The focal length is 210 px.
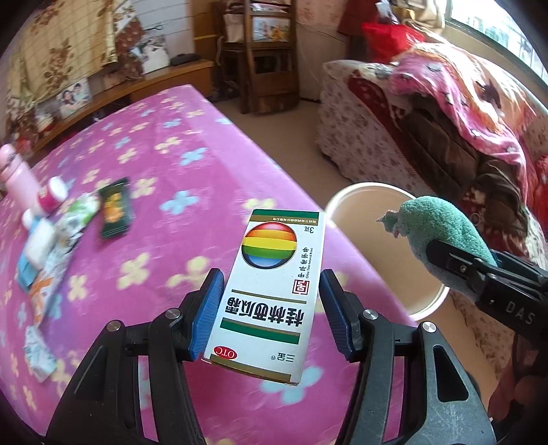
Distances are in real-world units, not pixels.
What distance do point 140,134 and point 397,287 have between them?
26.66 inches

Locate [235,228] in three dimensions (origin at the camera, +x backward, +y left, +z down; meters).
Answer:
(-0.208, 0.036, 0.005)

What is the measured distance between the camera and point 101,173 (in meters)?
0.272

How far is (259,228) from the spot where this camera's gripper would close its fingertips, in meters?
0.033

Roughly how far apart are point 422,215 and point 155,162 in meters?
0.339

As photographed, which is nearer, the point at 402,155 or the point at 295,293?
the point at 295,293

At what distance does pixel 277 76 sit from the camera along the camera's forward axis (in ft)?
3.639

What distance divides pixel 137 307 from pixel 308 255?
0.524 ft

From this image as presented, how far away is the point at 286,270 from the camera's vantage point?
0.368 feet

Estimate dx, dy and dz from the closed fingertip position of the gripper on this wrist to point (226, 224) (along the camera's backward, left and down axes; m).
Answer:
(-0.081, 0.044, -0.034)

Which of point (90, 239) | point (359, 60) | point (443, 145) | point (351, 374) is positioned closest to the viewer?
point (351, 374)

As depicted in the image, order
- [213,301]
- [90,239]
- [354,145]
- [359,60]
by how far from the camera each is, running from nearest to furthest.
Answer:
[213,301], [90,239], [354,145], [359,60]

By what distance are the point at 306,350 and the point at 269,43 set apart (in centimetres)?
147.9

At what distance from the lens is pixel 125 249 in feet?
0.622

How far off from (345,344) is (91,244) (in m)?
0.280

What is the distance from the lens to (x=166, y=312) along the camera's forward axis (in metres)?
0.075

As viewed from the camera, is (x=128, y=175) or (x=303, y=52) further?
(x=303, y=52)

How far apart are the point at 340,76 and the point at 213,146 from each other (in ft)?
2.027

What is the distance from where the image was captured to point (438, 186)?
16.92 inches

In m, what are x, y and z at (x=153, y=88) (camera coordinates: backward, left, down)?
(-0.928, 0.708, -0.818)

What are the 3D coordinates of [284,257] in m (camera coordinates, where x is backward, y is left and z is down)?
(-0.117, -0.008, 0.019)

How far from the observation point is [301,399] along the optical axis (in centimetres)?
11.6

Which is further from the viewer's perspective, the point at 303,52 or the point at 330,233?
the point at 303,52

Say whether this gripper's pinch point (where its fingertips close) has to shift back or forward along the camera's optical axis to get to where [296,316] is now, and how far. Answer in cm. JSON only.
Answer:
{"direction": "back", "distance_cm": 3.4}

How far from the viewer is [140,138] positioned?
0.329 meters

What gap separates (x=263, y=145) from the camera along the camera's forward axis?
3.489 feet

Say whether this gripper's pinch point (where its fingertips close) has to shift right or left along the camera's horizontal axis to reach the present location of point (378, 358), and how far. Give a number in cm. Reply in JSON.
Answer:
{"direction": "right", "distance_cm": 3.5}
